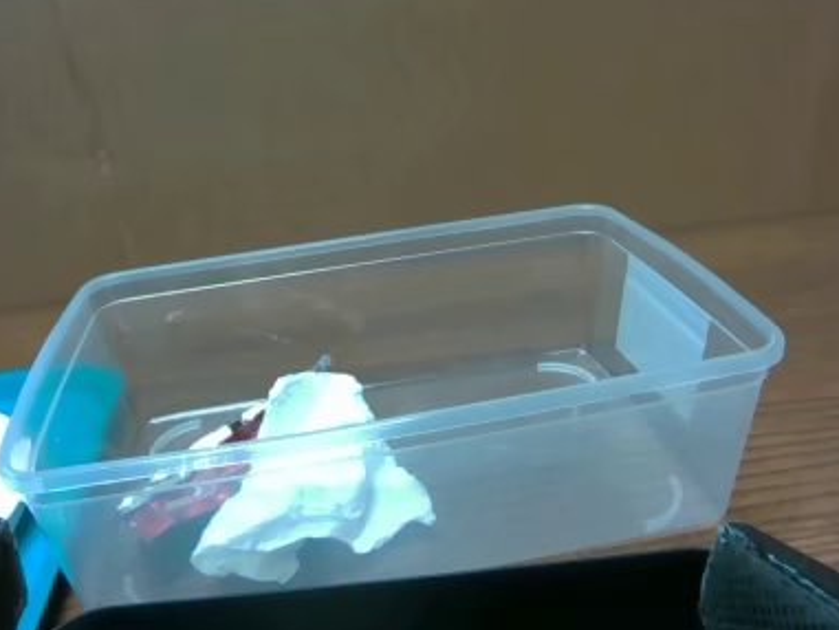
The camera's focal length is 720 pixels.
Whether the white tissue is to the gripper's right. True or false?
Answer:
False.
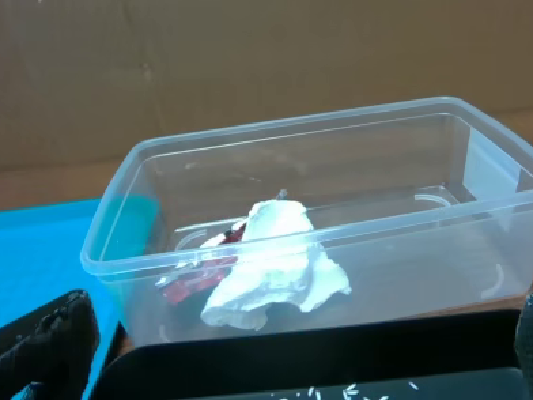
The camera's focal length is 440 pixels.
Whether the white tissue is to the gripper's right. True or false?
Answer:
False.
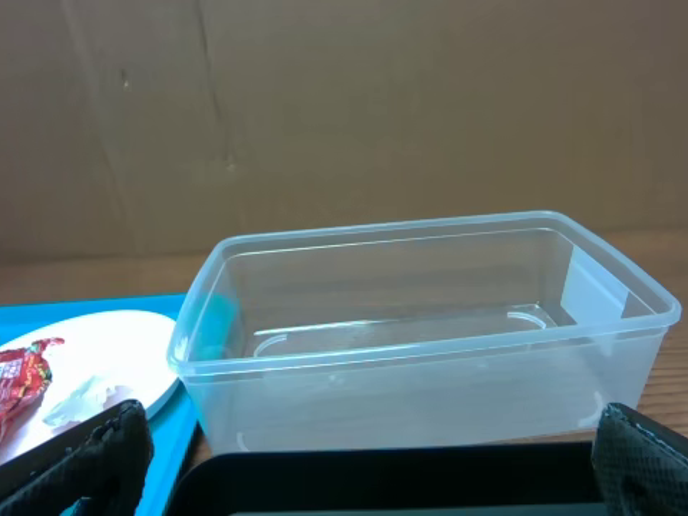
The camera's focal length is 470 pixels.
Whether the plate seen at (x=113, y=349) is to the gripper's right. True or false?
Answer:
False.
